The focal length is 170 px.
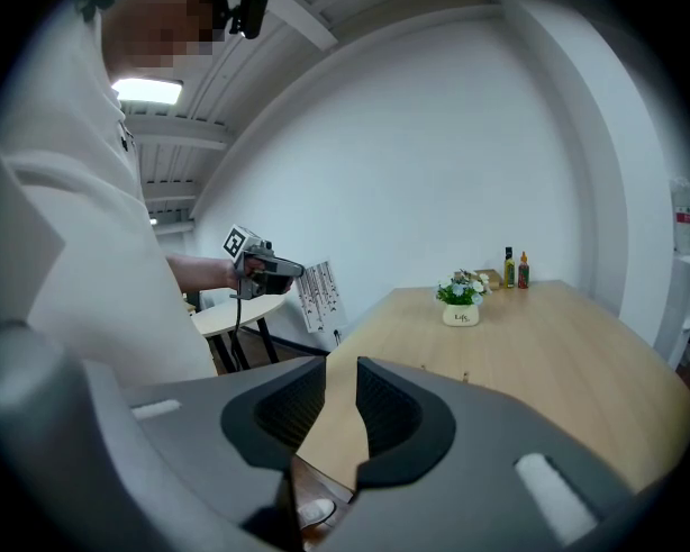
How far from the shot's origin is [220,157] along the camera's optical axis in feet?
6.335

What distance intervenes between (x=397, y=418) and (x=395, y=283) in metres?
1.039

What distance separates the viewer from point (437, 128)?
0.687 meters

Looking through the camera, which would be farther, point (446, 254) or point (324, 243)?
point (324, 243)

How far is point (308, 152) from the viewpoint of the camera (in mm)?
1148

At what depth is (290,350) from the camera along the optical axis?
196.2 centimetres

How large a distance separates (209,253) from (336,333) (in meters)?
2.987

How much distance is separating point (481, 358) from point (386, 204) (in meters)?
0.897

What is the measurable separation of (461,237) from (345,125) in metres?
1.041

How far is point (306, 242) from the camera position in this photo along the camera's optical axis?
1366mm

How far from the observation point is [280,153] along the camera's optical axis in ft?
4.264

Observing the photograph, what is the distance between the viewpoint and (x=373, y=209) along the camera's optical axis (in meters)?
1.012

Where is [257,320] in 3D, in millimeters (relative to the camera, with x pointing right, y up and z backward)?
(-826, -430, -1481)

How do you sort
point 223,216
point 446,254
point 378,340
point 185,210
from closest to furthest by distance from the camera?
point 378,340
point 446,254
point 223,216
point 185,210

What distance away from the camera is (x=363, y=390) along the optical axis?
0.097 metres

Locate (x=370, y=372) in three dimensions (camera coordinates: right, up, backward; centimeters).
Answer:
(1.5, -5.8, -9.4)

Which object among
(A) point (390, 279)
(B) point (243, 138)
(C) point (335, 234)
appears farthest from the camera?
(B) point (243, 138)

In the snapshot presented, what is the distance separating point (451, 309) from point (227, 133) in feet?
10.439

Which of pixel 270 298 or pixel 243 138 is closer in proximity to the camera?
pixel 270 298

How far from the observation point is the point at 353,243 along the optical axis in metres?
1.146

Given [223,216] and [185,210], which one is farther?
[185,210]

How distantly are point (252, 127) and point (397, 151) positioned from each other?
6.090 feet

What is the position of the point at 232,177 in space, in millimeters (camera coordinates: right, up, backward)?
(-1477, 1304, -1794)
